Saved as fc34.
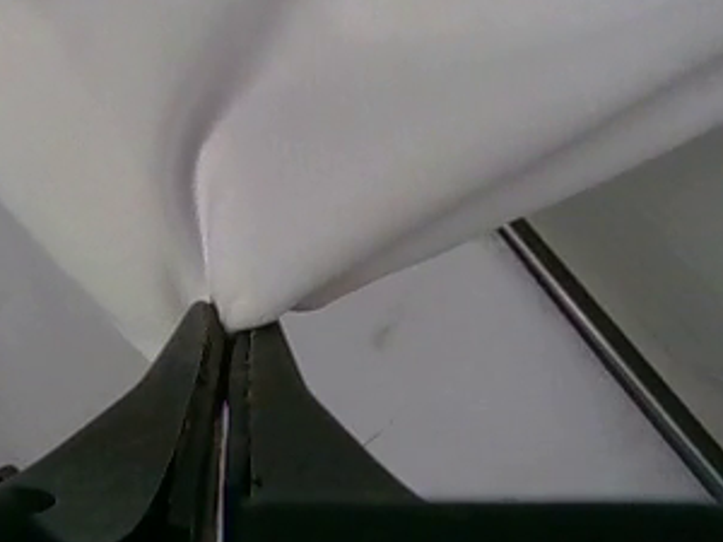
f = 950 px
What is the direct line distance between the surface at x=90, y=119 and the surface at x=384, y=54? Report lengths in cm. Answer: 5.4
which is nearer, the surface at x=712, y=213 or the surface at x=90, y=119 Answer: surface at x=90, y=119
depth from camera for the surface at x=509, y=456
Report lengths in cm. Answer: 36.3
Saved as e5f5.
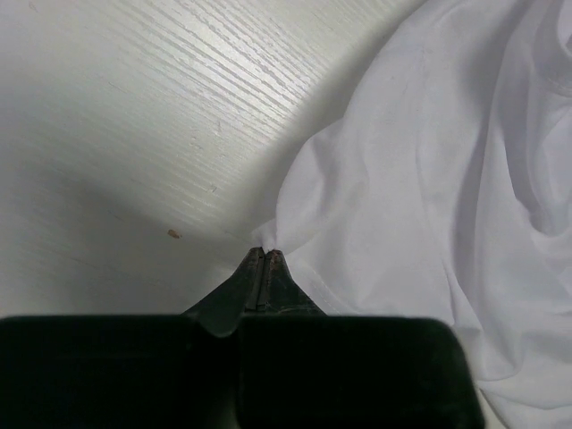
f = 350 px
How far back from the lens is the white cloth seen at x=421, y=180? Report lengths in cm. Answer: 19.5
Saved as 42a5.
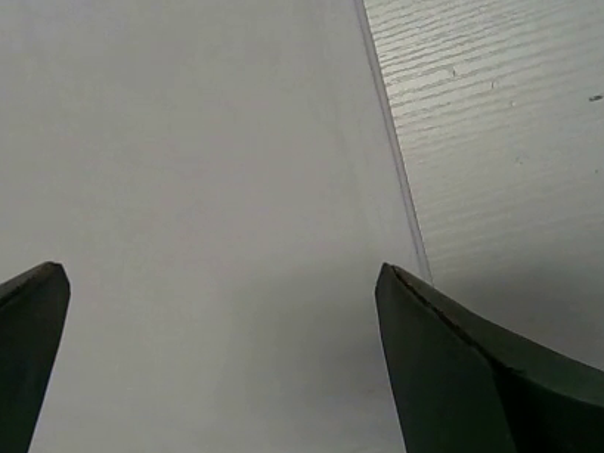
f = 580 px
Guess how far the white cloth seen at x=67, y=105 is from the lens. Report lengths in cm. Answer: 28.6
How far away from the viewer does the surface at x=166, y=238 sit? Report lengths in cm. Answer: 27.9
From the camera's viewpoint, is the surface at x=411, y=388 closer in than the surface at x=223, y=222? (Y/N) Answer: Y
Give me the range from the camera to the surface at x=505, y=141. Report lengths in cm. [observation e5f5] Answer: 19.7
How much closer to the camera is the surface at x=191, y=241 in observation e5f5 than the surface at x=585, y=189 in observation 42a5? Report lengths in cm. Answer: 5.3
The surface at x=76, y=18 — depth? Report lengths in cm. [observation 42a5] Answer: 27.9
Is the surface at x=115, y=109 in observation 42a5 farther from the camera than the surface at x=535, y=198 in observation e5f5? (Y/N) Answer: Y
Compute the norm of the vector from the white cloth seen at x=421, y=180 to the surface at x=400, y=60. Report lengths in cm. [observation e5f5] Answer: 6.4
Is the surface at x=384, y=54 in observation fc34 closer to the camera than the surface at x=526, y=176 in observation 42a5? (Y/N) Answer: Y
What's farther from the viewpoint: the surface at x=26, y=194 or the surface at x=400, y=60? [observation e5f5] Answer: surface at x=400, y=60
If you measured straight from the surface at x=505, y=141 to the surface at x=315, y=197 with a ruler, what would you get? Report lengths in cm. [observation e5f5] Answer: 11.5
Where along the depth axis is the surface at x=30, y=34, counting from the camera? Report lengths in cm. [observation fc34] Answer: 15.6
